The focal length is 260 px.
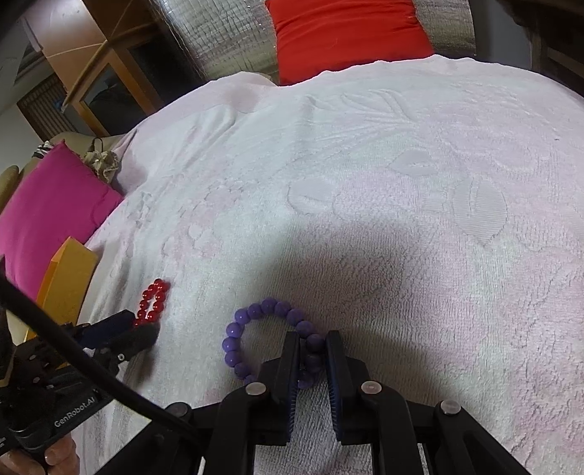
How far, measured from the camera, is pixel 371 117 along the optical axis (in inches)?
9.44

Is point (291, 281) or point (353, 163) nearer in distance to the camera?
point (291, 281)

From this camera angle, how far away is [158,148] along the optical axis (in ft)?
1.69

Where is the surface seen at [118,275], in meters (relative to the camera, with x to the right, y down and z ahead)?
(-0.219, 0.040, 0.267)

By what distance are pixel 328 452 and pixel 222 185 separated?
247 mm

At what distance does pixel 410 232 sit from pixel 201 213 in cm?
18.7

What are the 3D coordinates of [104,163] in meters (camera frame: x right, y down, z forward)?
(-0.495, -0.212, 0.529)

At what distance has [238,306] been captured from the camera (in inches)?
6.06

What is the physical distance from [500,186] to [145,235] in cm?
35.9

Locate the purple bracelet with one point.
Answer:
[263,341]

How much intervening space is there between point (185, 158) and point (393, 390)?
447mm

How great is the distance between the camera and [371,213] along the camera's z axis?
156 mm

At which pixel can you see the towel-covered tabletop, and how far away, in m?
(431,211), 0.140 m

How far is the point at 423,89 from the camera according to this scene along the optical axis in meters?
0.26

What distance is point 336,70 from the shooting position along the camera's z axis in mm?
514

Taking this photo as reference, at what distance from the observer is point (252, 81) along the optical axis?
503 mm

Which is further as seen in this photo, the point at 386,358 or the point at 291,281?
the point at 291,281

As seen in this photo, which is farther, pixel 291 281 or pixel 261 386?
pixel 291 281

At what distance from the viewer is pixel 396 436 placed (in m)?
0.05
